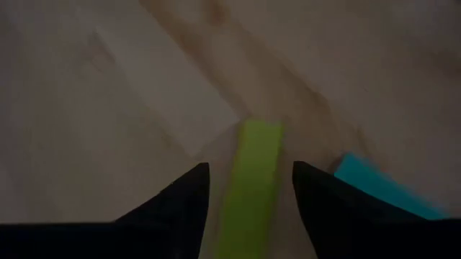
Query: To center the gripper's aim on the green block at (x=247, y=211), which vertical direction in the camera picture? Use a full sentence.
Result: As shown by the wrist cam, the gripper reaches the green block at (x=247, y=211) in aim by moving down.
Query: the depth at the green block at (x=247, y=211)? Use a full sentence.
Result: The depth of the green block at (x=247, y=211) is 12.3 centimetres.
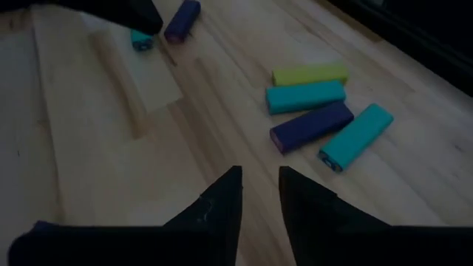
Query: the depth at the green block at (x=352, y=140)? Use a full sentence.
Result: The depth of the green block at (x=352, y=140) is 20.5 centimetres.
